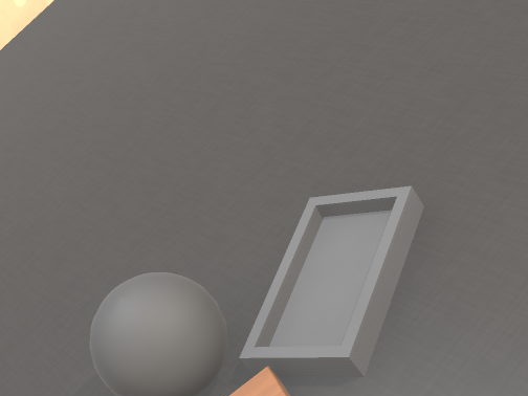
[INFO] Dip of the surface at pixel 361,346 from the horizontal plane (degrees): 90
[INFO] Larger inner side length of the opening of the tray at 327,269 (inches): 3.1
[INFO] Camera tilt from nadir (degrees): 57
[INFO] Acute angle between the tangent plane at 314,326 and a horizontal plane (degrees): 0
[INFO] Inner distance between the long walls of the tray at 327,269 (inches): 1.7
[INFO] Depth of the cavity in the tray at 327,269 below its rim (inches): 0.3
